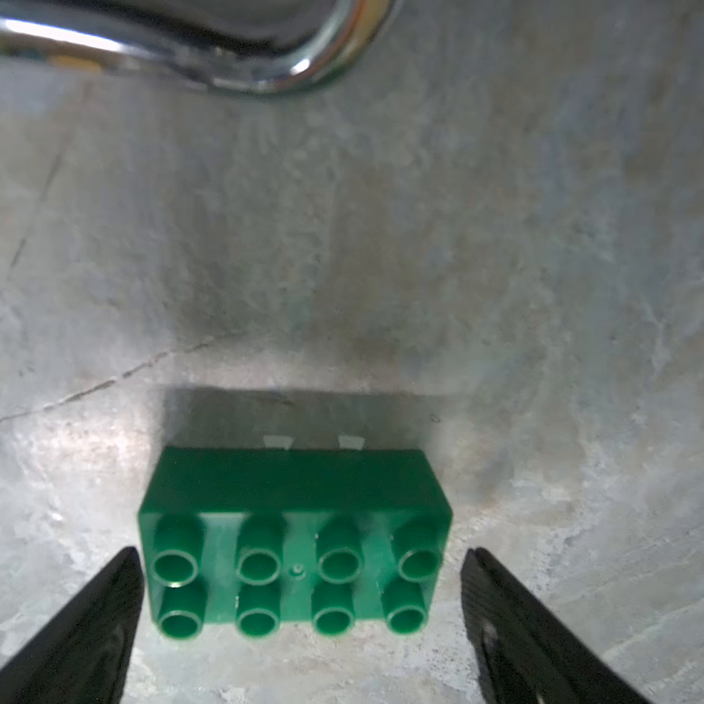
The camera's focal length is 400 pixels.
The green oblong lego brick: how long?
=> Around 2.4 inches, longest side.
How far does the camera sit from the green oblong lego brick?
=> Estimated at 3.2 inches.
